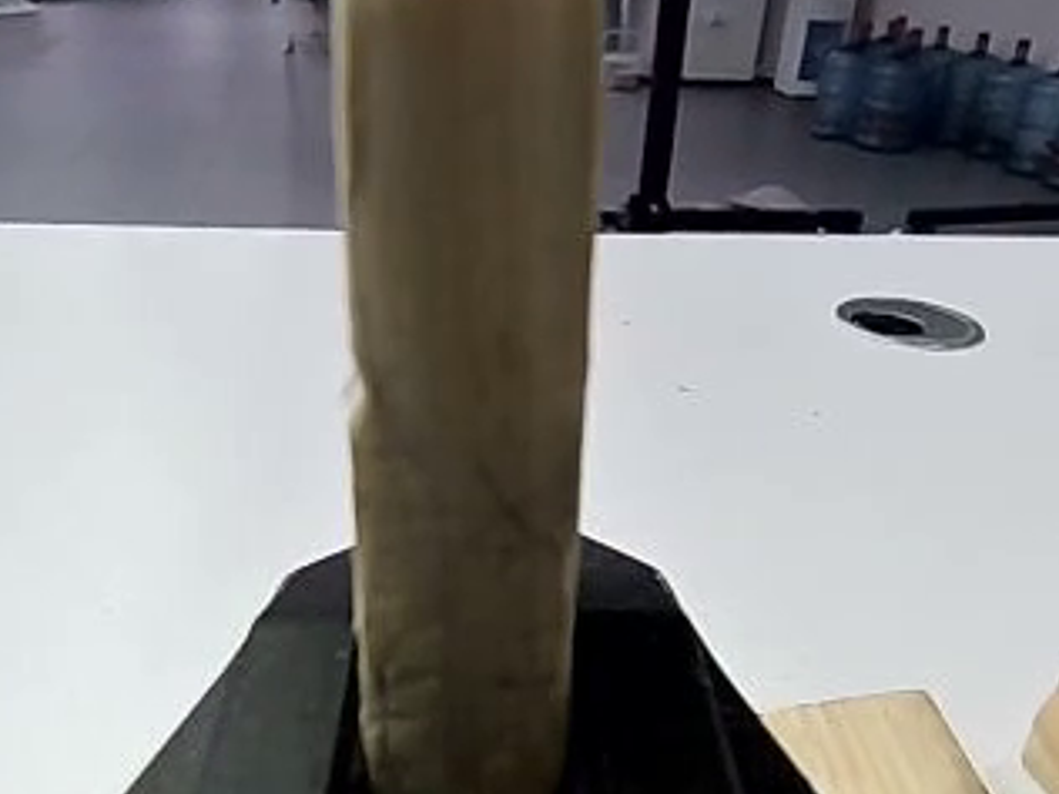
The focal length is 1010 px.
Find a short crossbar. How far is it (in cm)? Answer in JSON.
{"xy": [474, 376], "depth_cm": 5.6}
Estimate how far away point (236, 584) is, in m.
0.247
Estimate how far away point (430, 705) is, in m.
0.062
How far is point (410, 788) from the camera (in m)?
0.064
